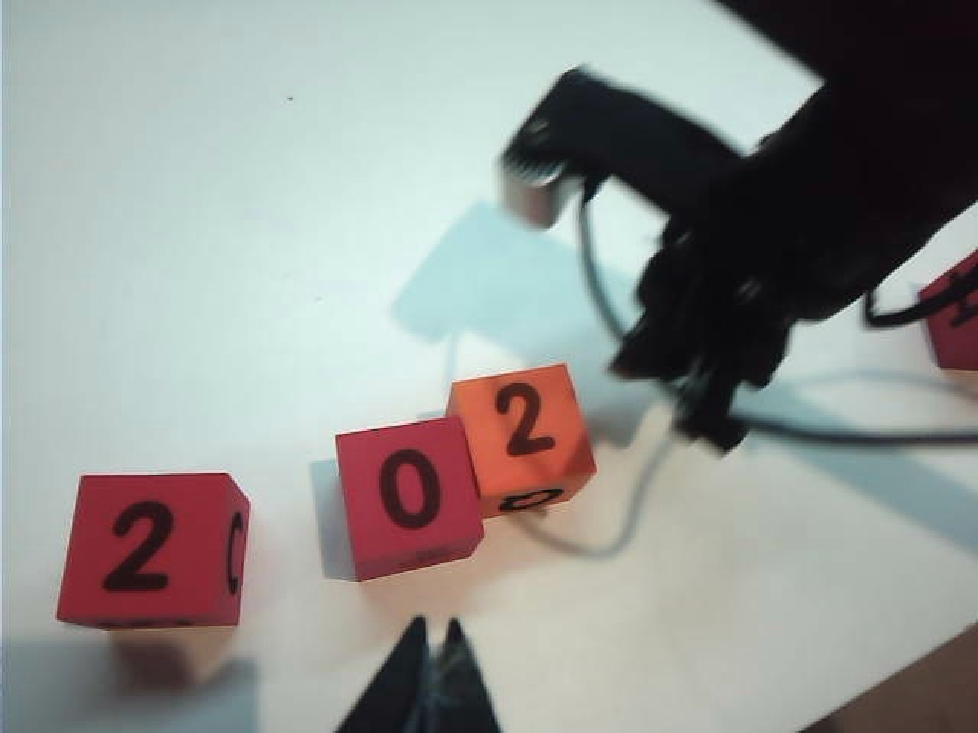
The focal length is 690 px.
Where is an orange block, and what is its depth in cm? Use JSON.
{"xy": [521, 416], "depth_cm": 28.9}
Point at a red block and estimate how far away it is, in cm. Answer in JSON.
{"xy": [158, 541], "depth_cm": 24.8}
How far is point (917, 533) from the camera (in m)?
0.350
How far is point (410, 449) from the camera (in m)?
0.276
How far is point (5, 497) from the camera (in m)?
0.293
